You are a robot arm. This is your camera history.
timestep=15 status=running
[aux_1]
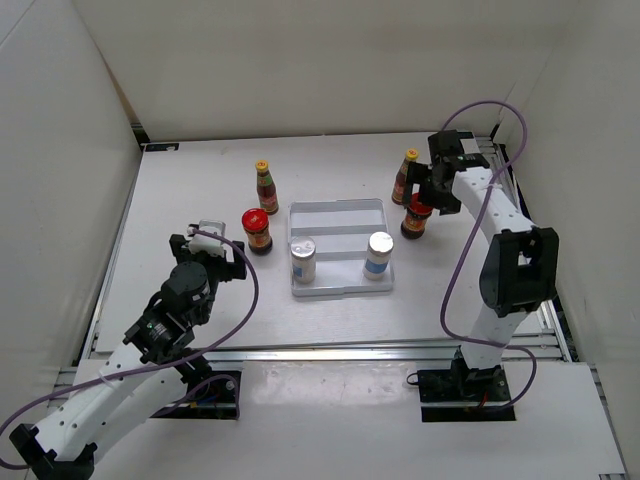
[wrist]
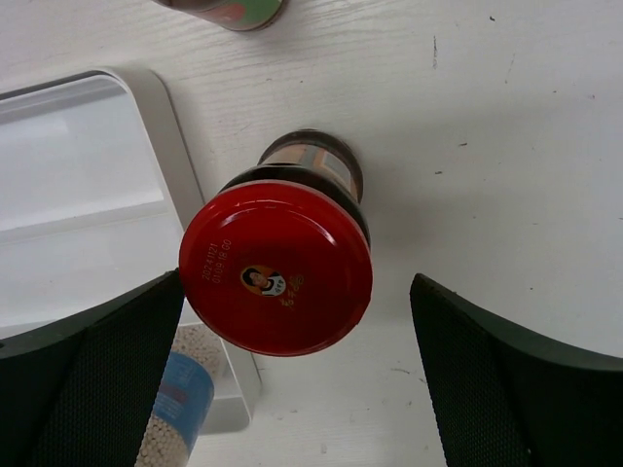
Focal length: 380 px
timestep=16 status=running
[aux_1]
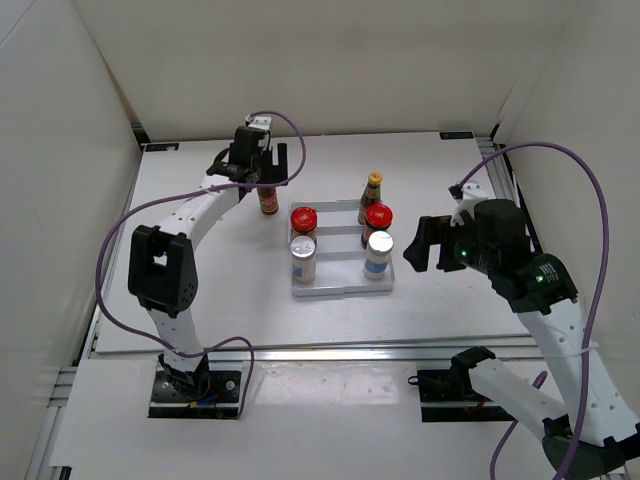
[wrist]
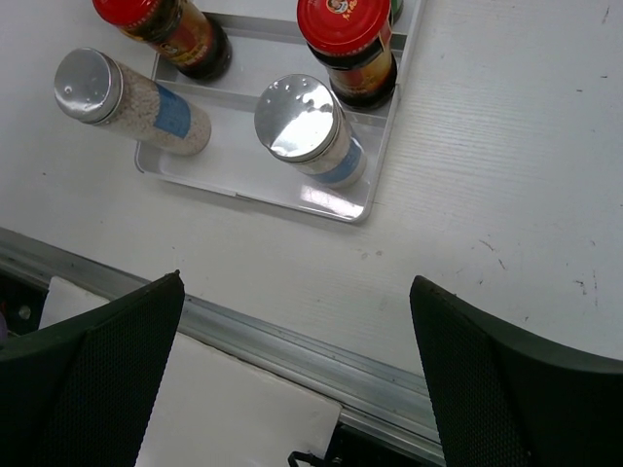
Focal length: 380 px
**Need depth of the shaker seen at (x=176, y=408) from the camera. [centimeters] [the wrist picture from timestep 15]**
I'd say 23.0 centimeters.

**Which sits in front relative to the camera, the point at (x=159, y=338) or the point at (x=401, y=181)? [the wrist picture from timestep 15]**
It's the point at (x=159, y=338).

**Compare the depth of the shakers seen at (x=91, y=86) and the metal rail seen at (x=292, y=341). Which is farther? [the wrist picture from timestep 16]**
the metal rail

